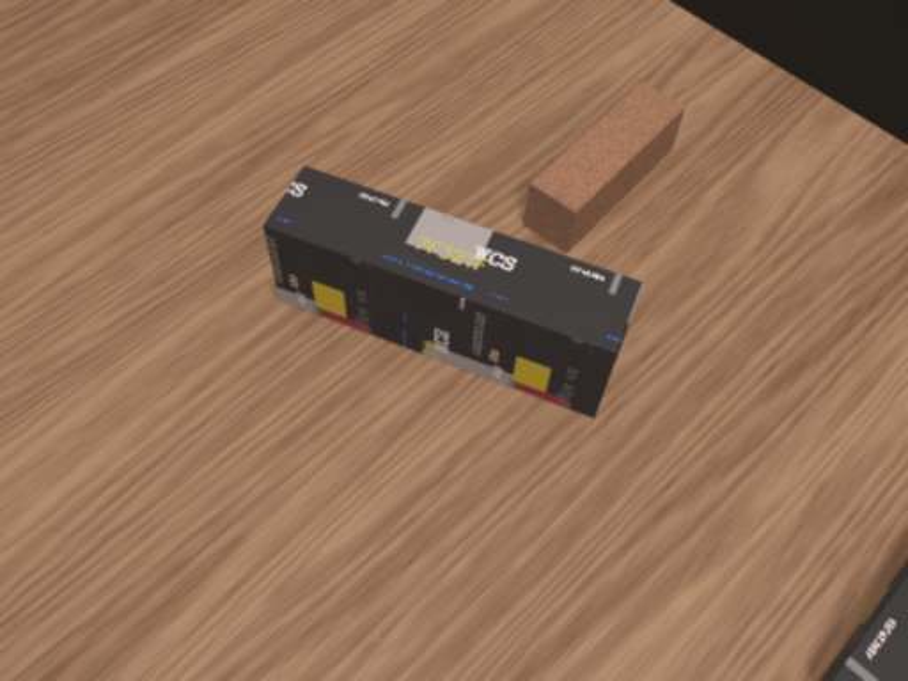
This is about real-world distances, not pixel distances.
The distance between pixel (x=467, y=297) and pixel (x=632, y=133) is 4.4 inches.
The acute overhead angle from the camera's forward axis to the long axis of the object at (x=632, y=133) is 38°.
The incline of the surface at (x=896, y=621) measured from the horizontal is 0°.
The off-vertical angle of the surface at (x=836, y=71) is 0°.
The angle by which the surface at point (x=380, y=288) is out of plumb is 0°.
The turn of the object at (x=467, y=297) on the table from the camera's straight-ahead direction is 71°.
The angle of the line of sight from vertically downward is 32°.
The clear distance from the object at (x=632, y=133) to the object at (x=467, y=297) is 1.3 inches.
